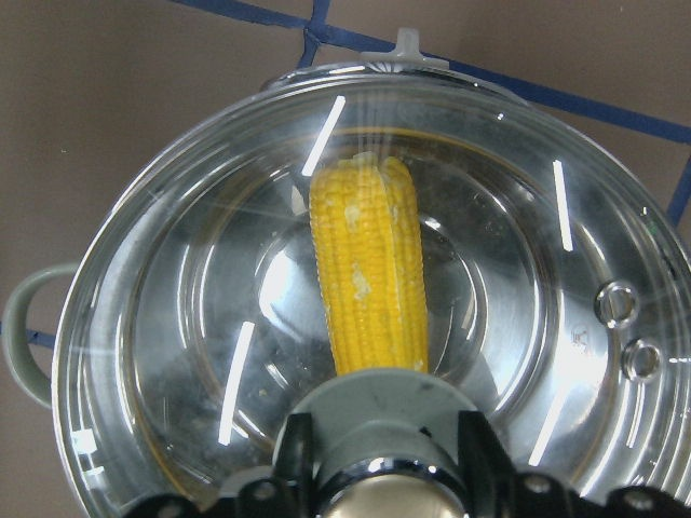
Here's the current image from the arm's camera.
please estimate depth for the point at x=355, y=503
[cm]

12.8 centimetres.

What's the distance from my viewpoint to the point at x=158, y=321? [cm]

23.5 centimetres.

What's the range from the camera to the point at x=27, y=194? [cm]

32.2 centimetres.

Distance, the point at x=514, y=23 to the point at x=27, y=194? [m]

0.318 metres.

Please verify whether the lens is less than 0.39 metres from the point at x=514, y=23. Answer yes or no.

Yes.

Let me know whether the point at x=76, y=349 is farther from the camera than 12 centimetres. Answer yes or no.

Yes.

